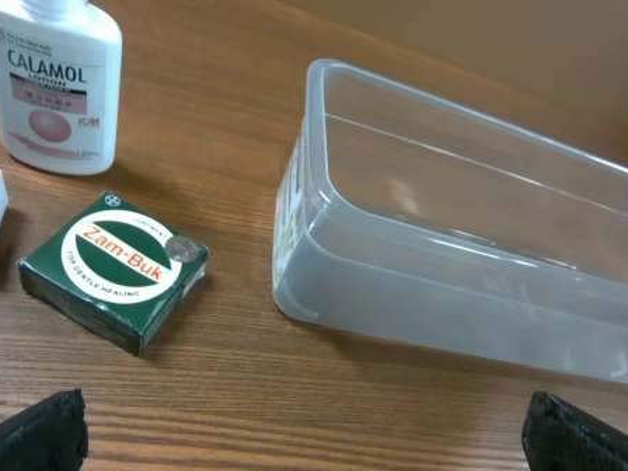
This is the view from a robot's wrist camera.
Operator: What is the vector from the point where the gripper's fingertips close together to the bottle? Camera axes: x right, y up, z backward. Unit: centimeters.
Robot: (-11.7, 13.2, -11.2)
